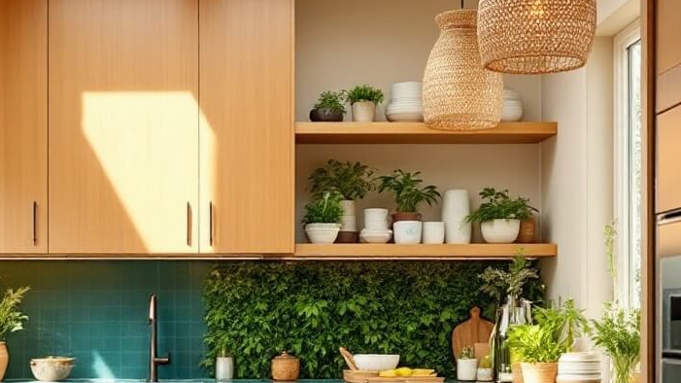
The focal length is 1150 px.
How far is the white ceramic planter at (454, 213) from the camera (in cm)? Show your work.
Edges: (455, 188), (457, 244)
True size ≈ 22.8 cm
Size in the image = √((457 - 455)² + (244 - 188)²) = 56 px
Depth = focal length · true size / size in the image = 1150 · 22.8 / 56 = 468.2 cm
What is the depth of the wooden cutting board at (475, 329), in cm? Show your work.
Edges: (475, 305), (476, 359)
True size ≈ 22.4 cm
Size in the image = √((476 - 475)² + (359 - 305)²) = 54 px
Depth = focal length · true size / size in the image = 1150 · 22.4 / 54 = 477.0 cm
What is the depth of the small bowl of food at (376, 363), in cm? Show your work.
Edges: (353, 362), (399, 363)
True size ≈ 17.9 cm
Size in the image = √((399 - 353)² + (363 - 362)²) = 46 px
Depth = focal length · true size / size in the image = 1150 · 17.9 / 46 = 447.5 cm
